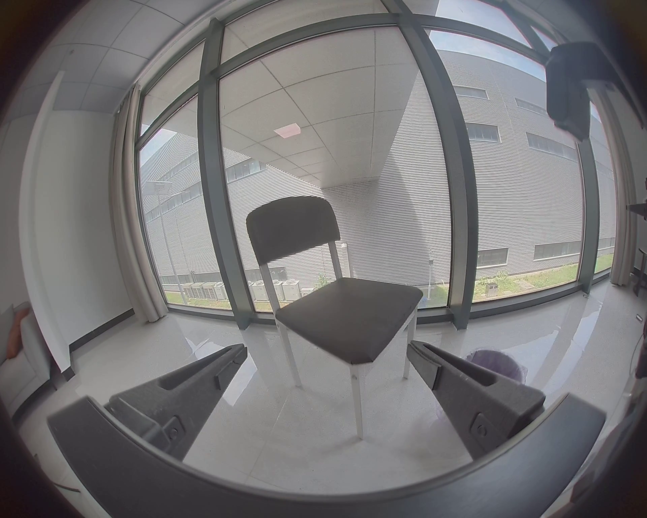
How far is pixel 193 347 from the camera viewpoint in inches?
38.76

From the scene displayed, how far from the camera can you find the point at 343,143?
2.770ft

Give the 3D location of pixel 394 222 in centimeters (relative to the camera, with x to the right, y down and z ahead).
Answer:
(39.2, -20.5, 90.9)

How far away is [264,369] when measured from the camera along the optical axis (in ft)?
2.656

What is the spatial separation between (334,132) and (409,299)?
920 millimetres

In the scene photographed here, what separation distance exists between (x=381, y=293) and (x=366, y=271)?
0.481 metres

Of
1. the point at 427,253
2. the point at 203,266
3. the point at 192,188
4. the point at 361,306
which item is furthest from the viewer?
the point at 203,266

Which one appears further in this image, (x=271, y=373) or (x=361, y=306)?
(x=271, y=373)

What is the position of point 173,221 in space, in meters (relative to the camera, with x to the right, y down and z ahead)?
(-1.405, -0.363, 1.301)

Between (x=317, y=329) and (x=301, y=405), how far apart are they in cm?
46.5

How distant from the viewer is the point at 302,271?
111.7 cm

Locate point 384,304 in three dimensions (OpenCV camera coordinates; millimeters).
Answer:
(177, 127, 480)

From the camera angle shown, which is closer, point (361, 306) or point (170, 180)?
point (361, 306)

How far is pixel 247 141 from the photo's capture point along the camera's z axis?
0.963 metres

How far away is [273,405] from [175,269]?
1.658 metres

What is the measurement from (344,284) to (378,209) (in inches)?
19.44

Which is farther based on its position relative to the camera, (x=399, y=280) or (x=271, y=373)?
(x=399, y=280)

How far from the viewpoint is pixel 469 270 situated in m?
0.725

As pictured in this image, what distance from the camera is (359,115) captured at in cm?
77.4

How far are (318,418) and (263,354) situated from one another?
0.514m

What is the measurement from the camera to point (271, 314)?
1.257 meters

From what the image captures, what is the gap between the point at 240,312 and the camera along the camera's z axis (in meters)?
1.164

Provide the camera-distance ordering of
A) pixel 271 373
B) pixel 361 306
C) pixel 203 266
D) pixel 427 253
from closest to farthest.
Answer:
pixel 361 306, pixel 271 373, pixel 427 253, pixel 203 266
